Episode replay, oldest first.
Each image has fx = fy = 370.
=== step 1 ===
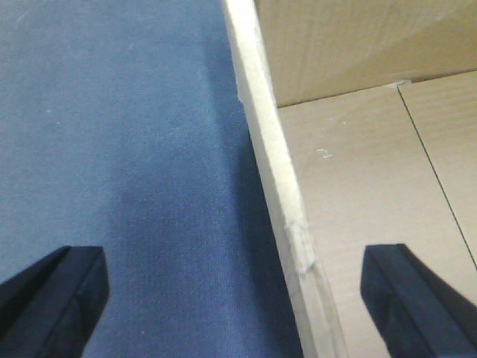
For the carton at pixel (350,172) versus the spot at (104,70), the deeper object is the spot at (104,70).
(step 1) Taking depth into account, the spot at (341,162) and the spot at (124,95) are 10 inches apart.
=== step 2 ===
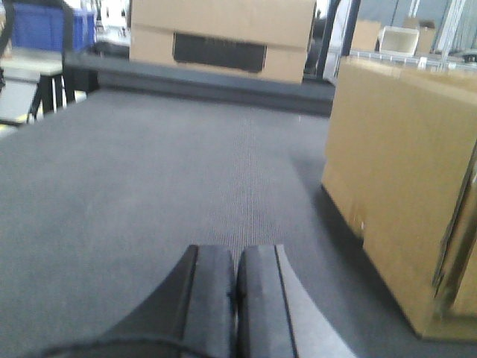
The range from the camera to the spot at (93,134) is 26 inches.
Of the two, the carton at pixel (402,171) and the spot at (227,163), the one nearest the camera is the carton at pixel (402,171).
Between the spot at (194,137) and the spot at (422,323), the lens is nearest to the spot at (422,323).
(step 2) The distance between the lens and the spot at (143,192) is 19 inches.
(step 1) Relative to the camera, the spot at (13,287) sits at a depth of 3 inches.
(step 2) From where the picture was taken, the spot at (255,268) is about 4 inches away.
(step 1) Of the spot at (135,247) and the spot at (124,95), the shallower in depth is the spot at (135,247).
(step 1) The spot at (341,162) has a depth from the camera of 13 inches.
